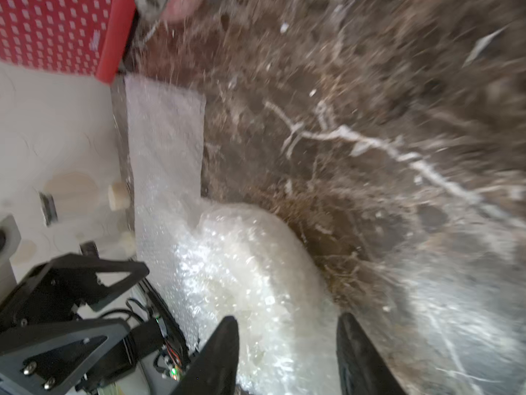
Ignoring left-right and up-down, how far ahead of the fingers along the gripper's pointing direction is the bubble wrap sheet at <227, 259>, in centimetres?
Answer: 6.0 centimetres
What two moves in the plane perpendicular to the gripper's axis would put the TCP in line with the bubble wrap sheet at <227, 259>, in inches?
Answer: left by 1.5 inches and down by 0.9 inches
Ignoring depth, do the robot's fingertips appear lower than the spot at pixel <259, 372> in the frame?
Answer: no
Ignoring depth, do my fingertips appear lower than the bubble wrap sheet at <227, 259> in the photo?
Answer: yes
